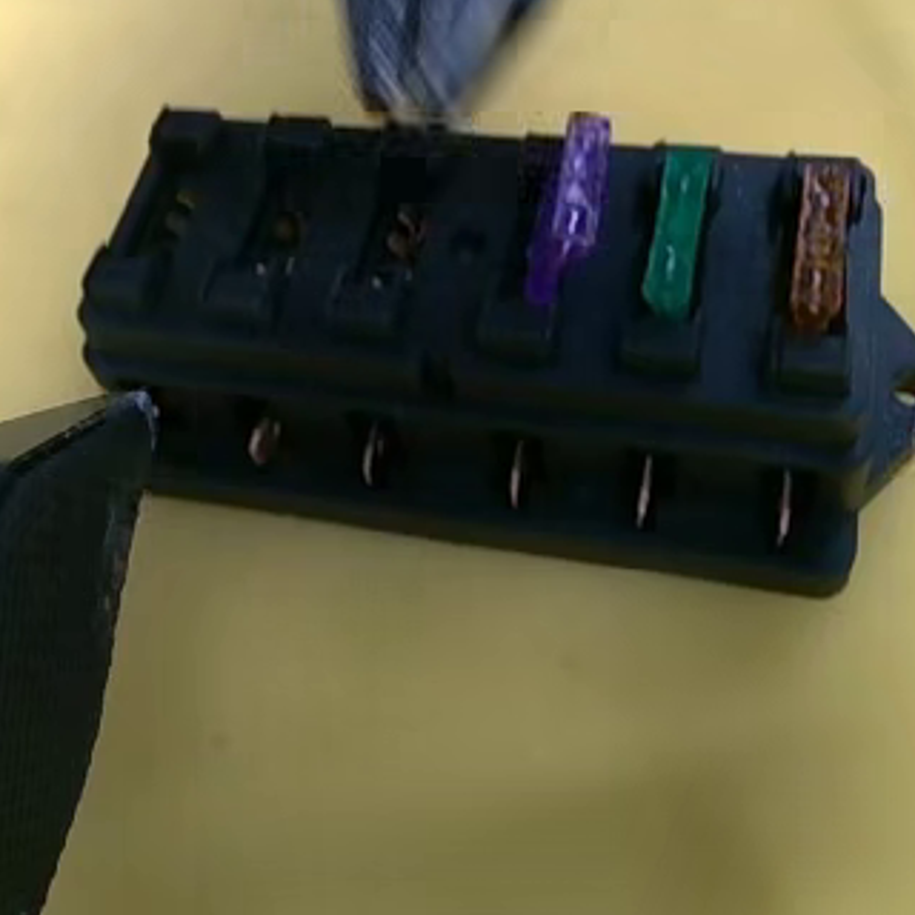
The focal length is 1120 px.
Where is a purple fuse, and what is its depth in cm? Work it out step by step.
Position in the image: (567, 204)
Edges: (543, 305), (603, 116)
Span in pixels = sqrt((603 - 543)**2 + (305 - 116)**2) = 198 px
Actual span ~ 2.3 cm
Depth = focal length * actual span / span in pixels = 1120 * 2.3 / 198 = 13.0 cm
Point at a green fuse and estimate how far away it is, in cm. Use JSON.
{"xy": [684, 221], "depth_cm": 12.5}
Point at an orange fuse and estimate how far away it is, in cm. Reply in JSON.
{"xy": [822, 244], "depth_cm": 12.2}
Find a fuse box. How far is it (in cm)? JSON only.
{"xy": [487, 353], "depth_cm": 12.3}
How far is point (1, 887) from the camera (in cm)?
6.9
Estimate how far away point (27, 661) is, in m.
0.07
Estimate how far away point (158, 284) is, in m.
0.14
